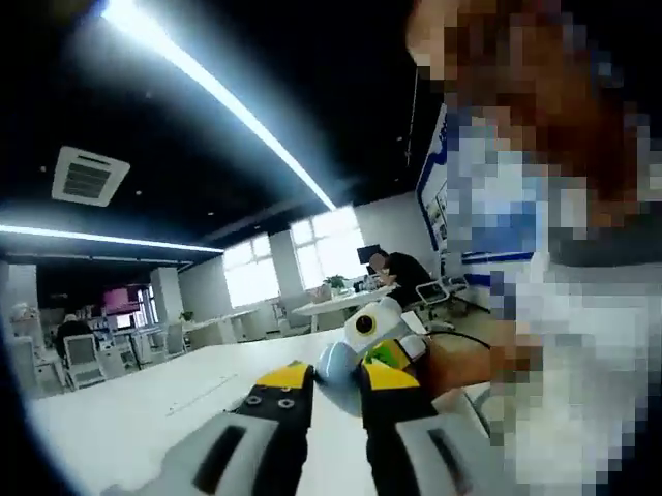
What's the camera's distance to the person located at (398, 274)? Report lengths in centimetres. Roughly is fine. about 244 centimetres
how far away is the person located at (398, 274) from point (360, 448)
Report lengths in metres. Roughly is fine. about 2.35 metres
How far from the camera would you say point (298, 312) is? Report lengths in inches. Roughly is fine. about 94 inches
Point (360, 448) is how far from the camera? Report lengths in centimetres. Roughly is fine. about 20 centimetres
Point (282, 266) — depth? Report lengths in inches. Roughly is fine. about 213 inches
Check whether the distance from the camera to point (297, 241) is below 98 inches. no
